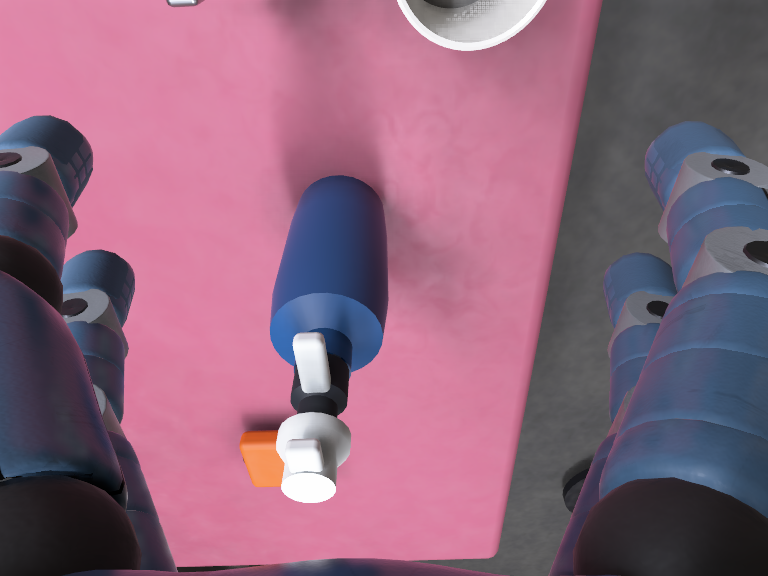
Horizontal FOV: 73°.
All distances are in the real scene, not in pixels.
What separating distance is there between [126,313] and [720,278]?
13.1 centimetres

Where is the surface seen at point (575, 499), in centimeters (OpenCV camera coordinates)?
(74.7, 82.6, 200.7)

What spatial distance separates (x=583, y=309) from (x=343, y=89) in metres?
1.31

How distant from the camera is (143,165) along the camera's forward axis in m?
0.42

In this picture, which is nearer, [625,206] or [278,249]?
[278,249]

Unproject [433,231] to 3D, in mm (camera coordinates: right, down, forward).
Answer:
(44, -51, 461)

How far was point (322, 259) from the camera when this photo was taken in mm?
328

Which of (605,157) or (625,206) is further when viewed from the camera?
(625,206)

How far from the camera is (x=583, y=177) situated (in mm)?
1257

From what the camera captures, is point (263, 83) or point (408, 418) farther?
point (408, 418)

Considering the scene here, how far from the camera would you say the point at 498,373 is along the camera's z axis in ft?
1.89

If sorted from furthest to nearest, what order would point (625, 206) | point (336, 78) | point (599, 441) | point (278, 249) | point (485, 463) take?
point (599, 441) > point (625, 206) > point (485, 463) > point (278, 249) > point (336, 78)

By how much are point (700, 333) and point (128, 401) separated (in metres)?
0.65

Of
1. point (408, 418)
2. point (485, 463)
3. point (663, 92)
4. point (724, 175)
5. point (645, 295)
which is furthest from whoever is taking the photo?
point (663, 92)

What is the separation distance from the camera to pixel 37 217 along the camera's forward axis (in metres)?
0.09

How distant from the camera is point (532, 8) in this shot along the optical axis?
268 millimetres

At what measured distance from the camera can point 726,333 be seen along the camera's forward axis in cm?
6.1

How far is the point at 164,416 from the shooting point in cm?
61.8

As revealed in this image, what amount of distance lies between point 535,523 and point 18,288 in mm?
2546

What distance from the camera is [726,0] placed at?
1.02 metres

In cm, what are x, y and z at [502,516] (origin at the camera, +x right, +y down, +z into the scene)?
(17.8, 34.4, 77.5)

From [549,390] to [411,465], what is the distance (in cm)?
117.9

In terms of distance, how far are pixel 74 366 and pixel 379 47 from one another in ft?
1.17
